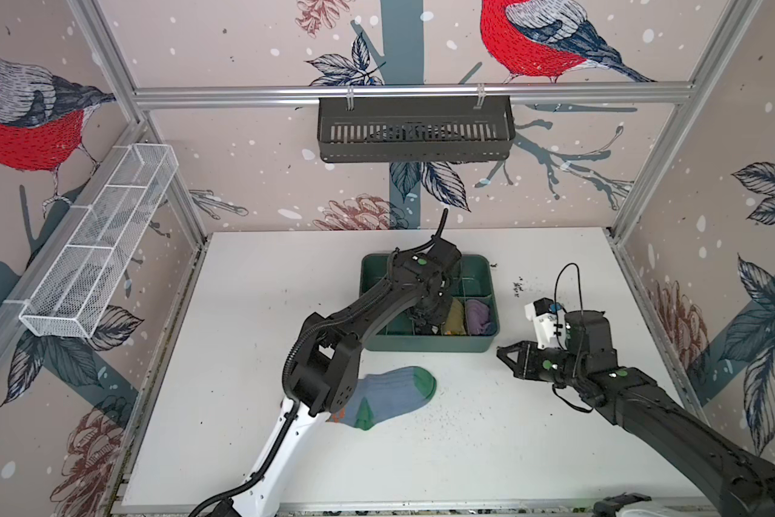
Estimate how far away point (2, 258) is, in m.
0.652
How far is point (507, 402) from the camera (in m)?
0.919
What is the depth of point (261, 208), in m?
1.203
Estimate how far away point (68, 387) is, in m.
0.781
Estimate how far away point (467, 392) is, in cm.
93.3
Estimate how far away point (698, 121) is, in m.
0.962
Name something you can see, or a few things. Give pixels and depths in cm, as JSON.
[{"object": "aluminium frame back bar", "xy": [679, 96], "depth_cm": 91.9}, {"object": "black hanging wire basket", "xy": [368, 133], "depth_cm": 107.3}]
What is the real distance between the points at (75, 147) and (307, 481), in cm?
75.6
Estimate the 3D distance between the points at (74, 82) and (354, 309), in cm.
66.8
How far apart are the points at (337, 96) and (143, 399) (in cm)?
78.6
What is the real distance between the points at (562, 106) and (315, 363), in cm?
79.7
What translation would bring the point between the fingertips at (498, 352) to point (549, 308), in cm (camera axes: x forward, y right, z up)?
-7.4, 7.2, 9.2
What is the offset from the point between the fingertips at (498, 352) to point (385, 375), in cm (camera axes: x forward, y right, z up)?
9.1, -22.0, -6.6
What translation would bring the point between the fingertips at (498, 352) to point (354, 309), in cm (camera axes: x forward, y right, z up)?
-19.8, -26.6, 10.1
